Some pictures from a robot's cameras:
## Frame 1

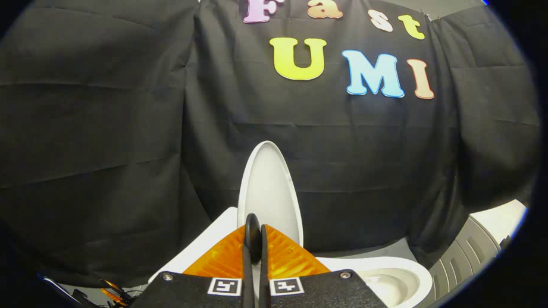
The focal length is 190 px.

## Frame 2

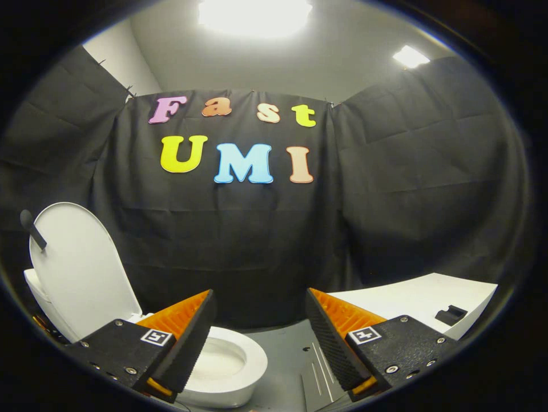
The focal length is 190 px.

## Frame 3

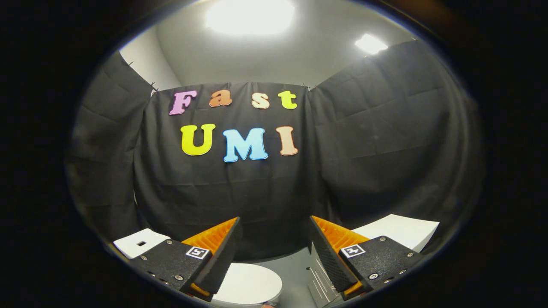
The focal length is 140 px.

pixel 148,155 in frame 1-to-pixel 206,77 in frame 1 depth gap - 7.8 inches.
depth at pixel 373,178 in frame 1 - 37.9 inches.
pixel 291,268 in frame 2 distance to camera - 41.7 inches.
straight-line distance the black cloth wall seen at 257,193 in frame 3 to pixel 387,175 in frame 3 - 35.4 inches.
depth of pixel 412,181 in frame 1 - 37.2 inches.
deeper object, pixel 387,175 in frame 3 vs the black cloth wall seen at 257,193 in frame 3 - The black cloth wall seen at 257,193 in frame 3.
